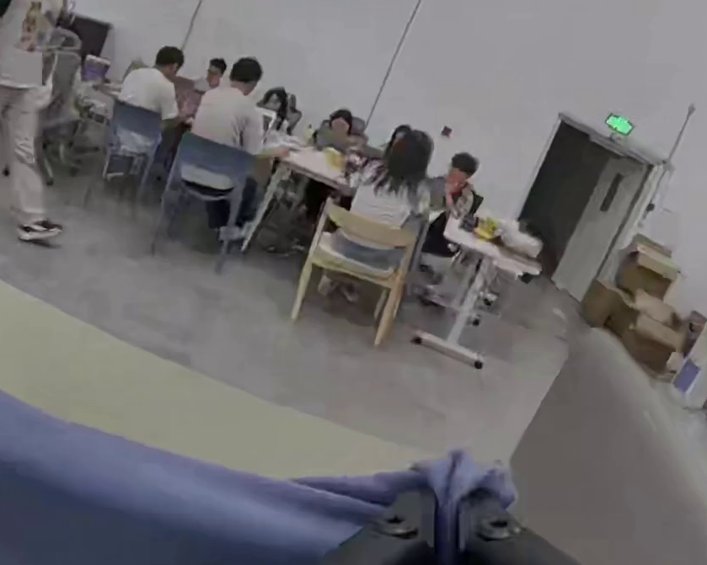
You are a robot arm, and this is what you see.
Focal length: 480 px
**Question:** Of the two, the spot at pixel <511, 164> and the spot at pixel <149, 90>, which is closest to the camera?
Options: the spot at pixel <149, 90> | the spot at pixel <511, 164>
**Answer:** the spot at pixel <149, 90>

**Question:** Of the two, the spot at pixel <114, 207> and the spot at pixel <333, 88>, which is closest to the camera?
Options: the spot at pixel <114, 207> | the spot at pixel <333, 88>
**Answer:** the spot at pixel <114, 207>

**Question:** what depth is the spot at pixel <444, 317> at
Options: 17.11 meters | 3.75 meters | 8.01 meters | 1.76 meters
**Answer:** 3.75 meters

**Question:** Tell me if the spot at pixel <457, 164> is beyond 2 meters from the camera.
Options: No | Yes
**Answer:** Yes

**Question:** The spot at pixel <61, 103> is less than 7 meters from camera, true?
Options: No | Yes
**Answer:** Yes

**Question:** The spot at pixel <511, 164> to the spot at pixel <333, 88>, how far?
Options: 5.30 meters | 1.56 meters | 2.35 meters | 3.53 meters
**Answer:** 2.35 meters

